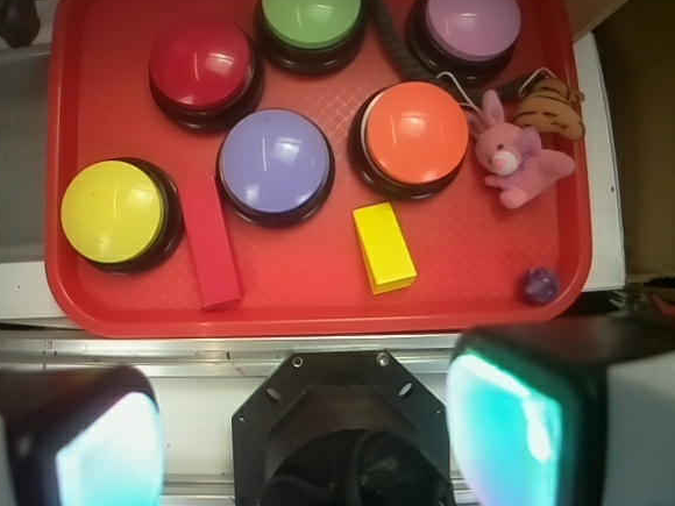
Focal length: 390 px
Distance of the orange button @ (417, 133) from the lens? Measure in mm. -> 276 mm
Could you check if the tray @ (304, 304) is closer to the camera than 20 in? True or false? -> true
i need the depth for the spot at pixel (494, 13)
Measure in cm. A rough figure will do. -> 28 cm
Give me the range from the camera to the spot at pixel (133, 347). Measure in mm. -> 301 mm
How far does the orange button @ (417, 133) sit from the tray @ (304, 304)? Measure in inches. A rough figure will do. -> 6 in
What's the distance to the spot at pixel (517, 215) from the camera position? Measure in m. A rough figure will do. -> 0.33 m
